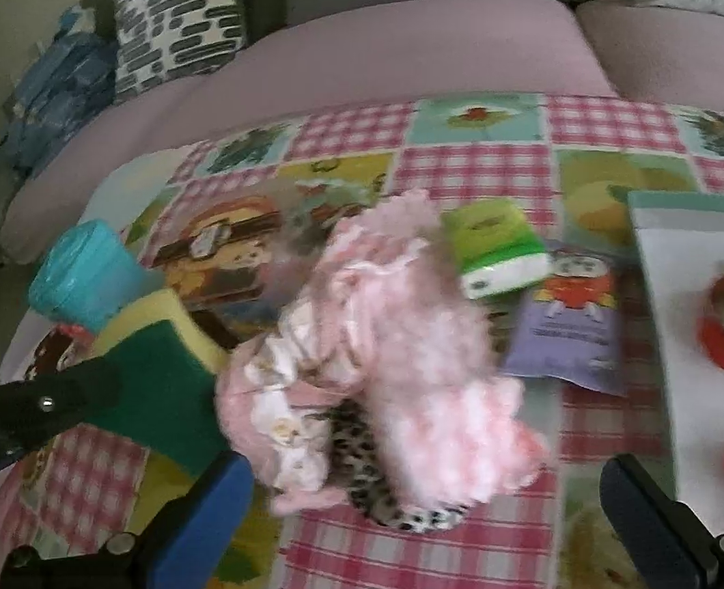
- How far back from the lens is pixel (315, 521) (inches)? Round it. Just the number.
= 7
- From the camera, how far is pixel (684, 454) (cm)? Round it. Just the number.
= 14
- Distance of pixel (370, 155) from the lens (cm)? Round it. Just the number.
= 35
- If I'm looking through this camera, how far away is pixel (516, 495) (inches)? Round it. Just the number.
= 6
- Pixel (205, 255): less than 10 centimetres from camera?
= nope
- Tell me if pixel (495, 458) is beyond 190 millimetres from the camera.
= nope
